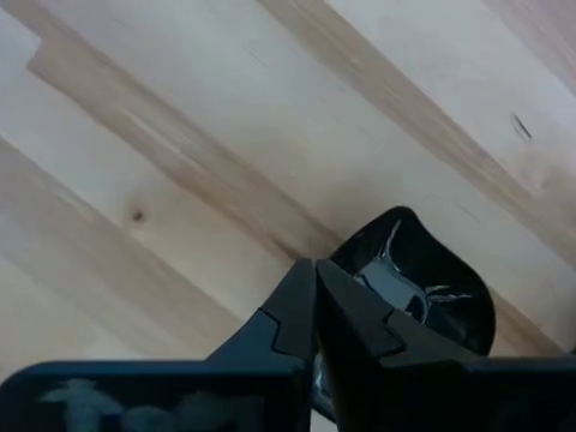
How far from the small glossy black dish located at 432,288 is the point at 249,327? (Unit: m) Roughly 0.108 meters.
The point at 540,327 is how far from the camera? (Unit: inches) The camera is 7.2 inches from the point at 540,327.
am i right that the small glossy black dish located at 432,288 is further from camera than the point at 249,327 yes
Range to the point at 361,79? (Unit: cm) Estimated at 16.2 centimeters.
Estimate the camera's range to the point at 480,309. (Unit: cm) Somewhere near 15.5 centimeters.
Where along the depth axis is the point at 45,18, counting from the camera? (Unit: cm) The camera is 15.5 centimeters from the point at 45,18.
